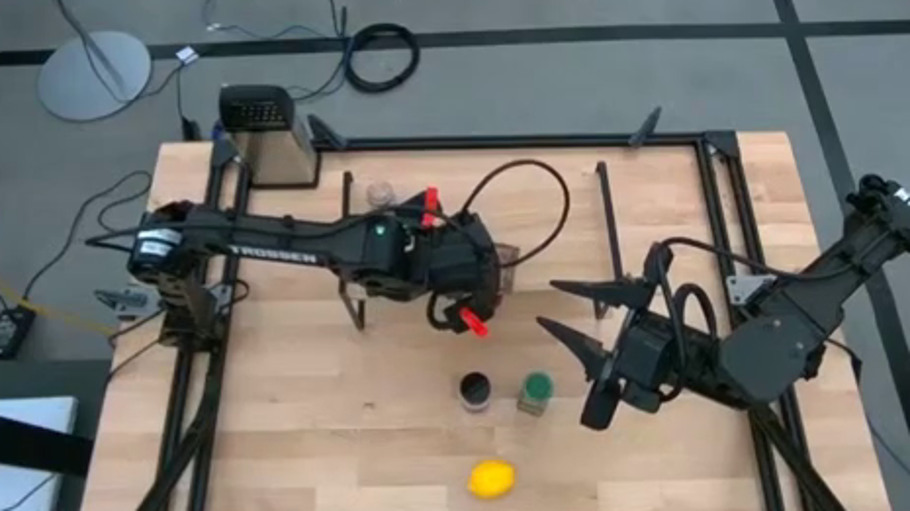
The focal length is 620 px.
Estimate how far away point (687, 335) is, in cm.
56.7
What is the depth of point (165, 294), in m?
0.80
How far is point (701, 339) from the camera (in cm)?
56.6
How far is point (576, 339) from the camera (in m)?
0.60
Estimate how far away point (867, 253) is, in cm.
60.4
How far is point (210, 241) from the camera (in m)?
0.64
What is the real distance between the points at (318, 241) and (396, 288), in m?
0.10
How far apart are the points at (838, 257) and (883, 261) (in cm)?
4.3
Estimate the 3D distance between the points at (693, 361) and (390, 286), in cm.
31.0
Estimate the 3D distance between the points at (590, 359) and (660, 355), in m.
0.09
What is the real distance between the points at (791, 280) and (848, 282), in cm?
5.8
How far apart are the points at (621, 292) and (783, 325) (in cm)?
13.6
